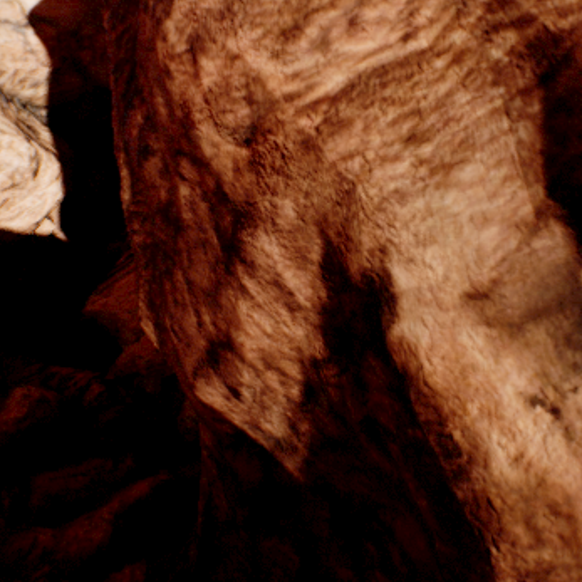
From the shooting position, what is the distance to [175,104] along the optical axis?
5521mm

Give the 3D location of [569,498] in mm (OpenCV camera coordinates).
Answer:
(1965, 1444, 3708)

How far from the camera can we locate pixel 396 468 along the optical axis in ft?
16.5

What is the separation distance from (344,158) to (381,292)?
1.14 m

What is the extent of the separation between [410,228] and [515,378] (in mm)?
1366

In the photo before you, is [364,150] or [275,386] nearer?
[364,150]

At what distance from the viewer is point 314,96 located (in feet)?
14.2

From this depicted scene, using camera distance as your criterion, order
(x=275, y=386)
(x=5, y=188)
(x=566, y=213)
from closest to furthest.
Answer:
1. (x=566, y=213)
2. (x=275, y=386)
3. (x=5, y=188)

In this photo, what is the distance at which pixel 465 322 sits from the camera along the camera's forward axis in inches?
156

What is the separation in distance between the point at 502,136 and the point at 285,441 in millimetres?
4441

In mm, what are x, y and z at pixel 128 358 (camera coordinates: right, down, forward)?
(-4214, 1696, 15259)

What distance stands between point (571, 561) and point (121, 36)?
763cm

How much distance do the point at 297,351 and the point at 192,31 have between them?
333 centimetres

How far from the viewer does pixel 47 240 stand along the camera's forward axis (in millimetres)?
17062

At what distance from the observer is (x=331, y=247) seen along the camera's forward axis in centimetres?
472

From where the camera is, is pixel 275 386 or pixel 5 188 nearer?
pixel 275 386

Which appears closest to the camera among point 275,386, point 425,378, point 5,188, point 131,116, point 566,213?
point 566,213

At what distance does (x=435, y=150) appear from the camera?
13.3 ft

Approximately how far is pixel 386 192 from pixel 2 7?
13.0 meters

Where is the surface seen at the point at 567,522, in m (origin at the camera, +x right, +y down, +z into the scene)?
(1.94, 1.59, 3.69)

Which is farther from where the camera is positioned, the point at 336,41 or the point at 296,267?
the point at 296,267

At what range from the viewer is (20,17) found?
13238 millimetres

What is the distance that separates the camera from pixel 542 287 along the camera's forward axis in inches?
152
